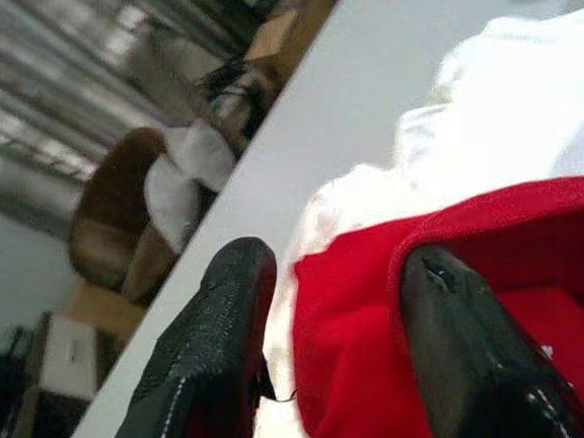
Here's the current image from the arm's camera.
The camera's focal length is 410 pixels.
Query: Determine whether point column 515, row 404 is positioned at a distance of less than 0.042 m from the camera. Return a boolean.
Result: false
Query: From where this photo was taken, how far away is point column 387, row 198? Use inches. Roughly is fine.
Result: 11 in
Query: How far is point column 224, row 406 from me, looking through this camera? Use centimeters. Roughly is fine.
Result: 6 cm
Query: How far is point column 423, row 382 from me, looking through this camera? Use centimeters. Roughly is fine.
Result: 8 cm
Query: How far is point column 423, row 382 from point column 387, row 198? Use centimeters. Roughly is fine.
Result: 20 cm
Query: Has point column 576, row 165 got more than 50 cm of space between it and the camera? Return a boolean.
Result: false
